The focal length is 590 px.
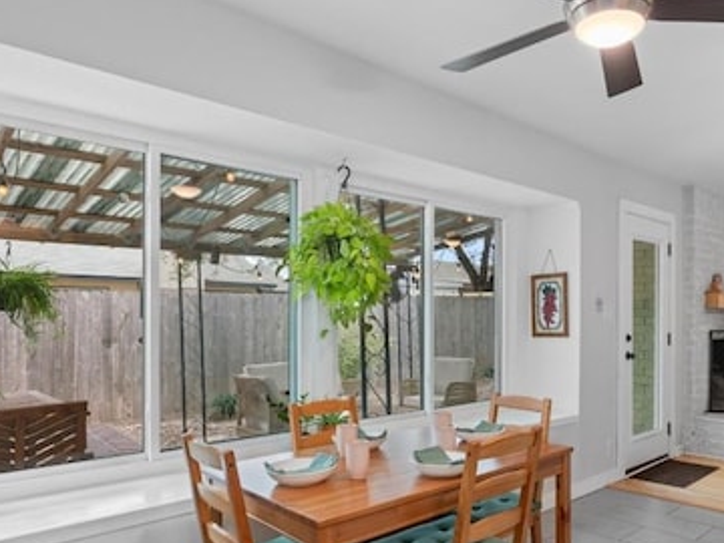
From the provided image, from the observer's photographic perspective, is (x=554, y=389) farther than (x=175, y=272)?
Yes

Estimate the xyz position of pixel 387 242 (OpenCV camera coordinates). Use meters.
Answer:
(0.14, -0.14, 3.01)

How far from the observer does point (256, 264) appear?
3250mm

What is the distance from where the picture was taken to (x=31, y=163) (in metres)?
2.65

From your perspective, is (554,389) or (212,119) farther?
(554,389)

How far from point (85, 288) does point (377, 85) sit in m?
1.66

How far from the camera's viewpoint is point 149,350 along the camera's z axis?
280 centimetres

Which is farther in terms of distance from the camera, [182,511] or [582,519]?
[582,519]

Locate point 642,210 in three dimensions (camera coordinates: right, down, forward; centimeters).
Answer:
(243, -53, 491)

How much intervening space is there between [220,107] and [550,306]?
2805mm

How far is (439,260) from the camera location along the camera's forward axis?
4.14 meters

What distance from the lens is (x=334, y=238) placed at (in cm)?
294

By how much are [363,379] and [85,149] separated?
74.4 inches

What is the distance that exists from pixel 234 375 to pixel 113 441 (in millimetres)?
632

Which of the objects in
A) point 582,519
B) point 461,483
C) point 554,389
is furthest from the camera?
point 554,389

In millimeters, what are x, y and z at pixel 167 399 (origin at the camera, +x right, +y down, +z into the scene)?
(-890, 609, 2881)

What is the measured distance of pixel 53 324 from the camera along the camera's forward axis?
2646 millimetres

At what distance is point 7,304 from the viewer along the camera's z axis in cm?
256

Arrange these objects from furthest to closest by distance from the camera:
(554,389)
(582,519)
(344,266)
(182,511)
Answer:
(554,389), (582,519), (344,266), (182,511)

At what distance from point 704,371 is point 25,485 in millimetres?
5594

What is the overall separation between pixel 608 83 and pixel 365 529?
6.15 feet

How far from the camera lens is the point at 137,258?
285cm

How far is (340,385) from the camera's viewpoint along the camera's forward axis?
3.42 meters
